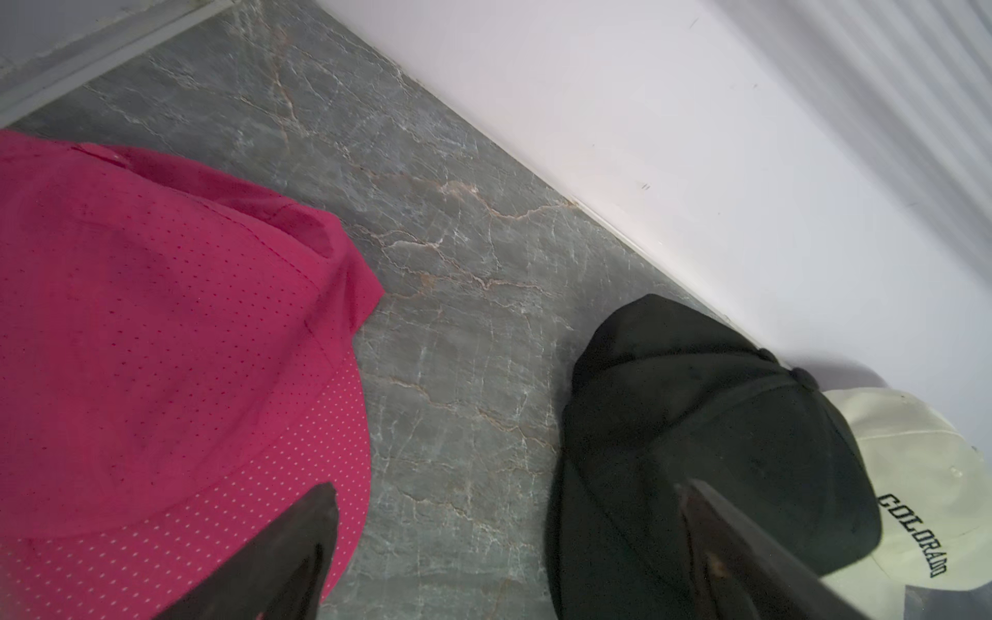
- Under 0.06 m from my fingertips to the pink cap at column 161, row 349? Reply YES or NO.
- NO
